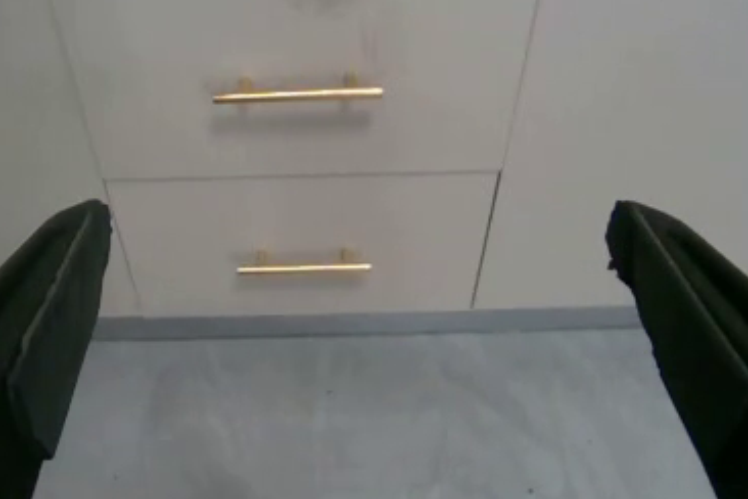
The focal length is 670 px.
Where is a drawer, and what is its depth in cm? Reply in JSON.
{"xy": [401, 221], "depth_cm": 66.4}
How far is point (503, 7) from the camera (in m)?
0.516
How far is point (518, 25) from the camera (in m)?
0.527
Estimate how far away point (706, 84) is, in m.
0.572
